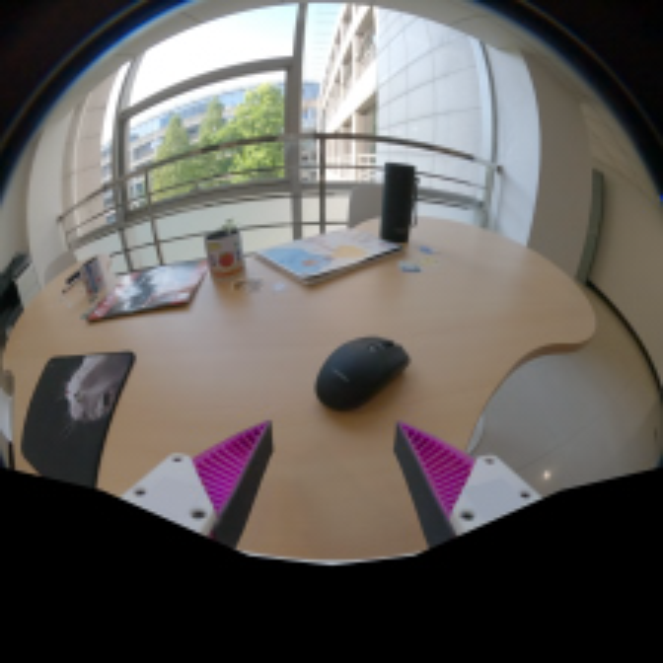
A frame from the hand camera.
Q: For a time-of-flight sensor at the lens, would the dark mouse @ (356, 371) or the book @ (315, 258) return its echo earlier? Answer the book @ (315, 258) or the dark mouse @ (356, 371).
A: the dark mouse
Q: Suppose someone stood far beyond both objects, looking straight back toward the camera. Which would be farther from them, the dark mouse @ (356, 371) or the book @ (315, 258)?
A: the dark mouse
